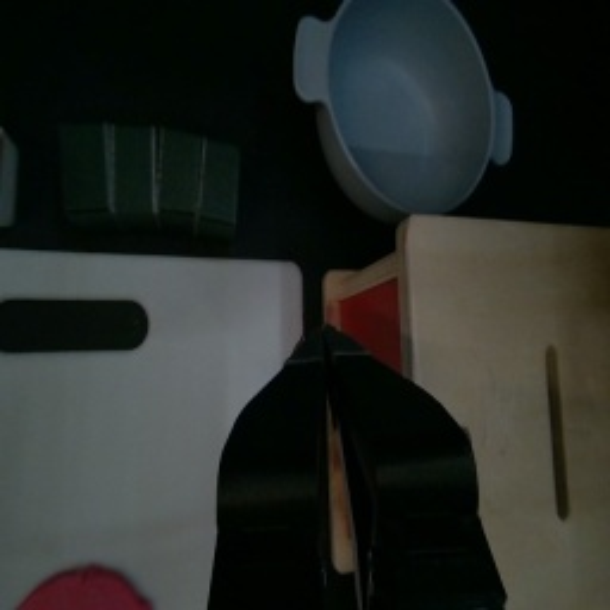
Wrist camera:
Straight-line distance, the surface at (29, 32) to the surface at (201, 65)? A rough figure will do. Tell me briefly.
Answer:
The distance separating the surface at (29, 32) and the surface at (201, 65) is roughly 103 millimetres.
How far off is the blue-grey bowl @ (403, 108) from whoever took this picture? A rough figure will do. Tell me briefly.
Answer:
From the lens, the blue-grey bowl @ (403, 108) is about 303 millimetres away.
